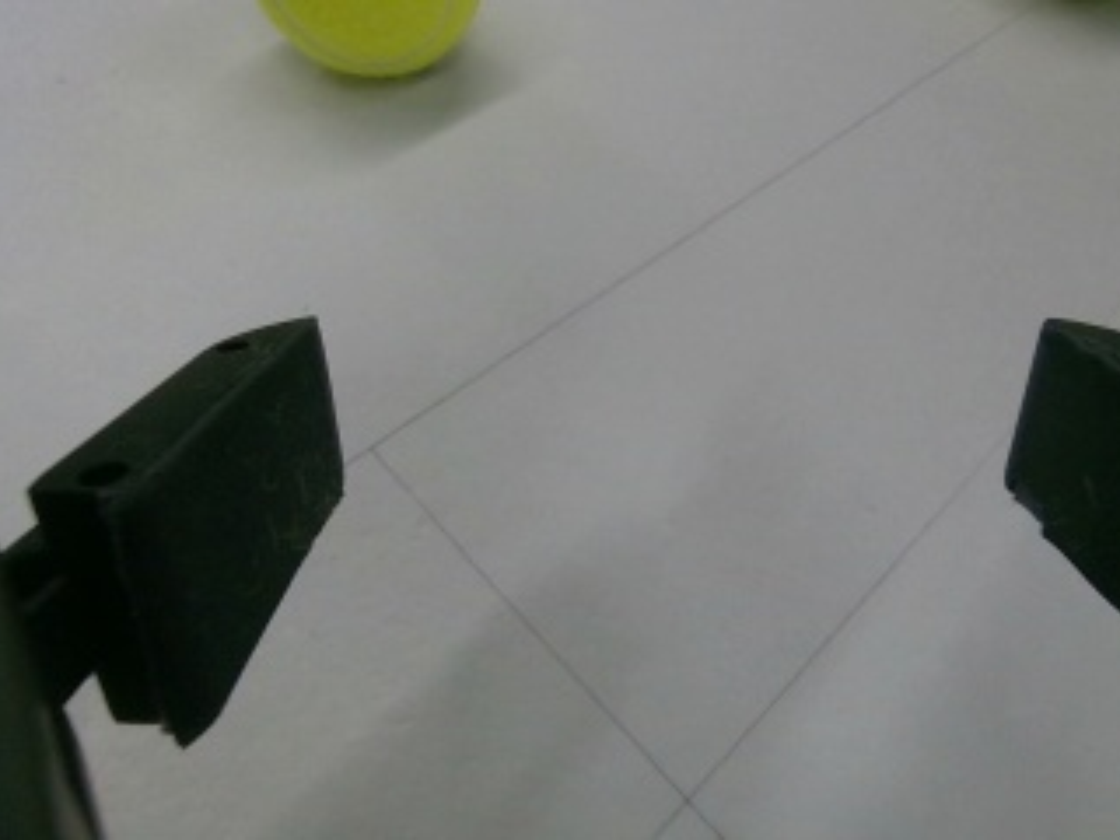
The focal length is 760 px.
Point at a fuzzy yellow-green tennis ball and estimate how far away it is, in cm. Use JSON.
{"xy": [365, 36], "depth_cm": 19.8}
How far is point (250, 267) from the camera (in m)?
0.183
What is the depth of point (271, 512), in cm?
8.1
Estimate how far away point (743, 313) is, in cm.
18.8
